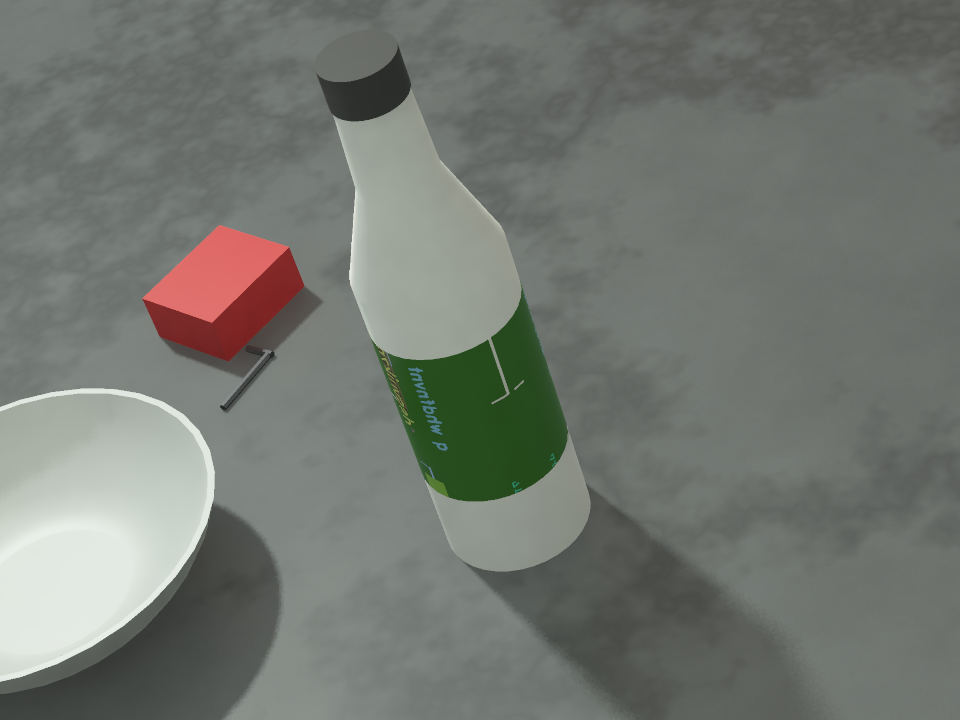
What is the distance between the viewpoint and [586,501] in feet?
3.275

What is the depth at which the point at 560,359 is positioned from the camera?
1075 millimetres

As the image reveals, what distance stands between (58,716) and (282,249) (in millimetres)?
256

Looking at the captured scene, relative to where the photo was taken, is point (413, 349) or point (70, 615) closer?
point (413, 349)

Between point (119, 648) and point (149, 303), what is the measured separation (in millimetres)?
193

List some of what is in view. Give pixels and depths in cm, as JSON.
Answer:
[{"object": "bottle", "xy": [450, 324], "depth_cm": 90.5}, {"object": "block", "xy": [223, 292], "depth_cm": 113.2}]

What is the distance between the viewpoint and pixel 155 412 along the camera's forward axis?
1.057m

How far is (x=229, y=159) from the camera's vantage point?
4.110ft

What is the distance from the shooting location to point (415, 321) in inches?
35.58

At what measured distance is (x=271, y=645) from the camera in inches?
39.06

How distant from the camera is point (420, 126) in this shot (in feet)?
2.881

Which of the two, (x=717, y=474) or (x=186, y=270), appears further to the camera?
(x=186, y=270)

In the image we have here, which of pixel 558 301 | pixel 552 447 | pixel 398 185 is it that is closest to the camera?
pixel 398 185

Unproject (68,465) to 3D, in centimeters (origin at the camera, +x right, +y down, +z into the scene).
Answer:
(-17.8, 4.6, 108.1)

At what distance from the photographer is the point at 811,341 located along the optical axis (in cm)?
104.3

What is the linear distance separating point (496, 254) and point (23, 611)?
274mm

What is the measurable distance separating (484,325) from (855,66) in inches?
13.42

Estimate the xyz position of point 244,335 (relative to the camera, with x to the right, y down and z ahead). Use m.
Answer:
(-0.107, -0.011, 1.136)
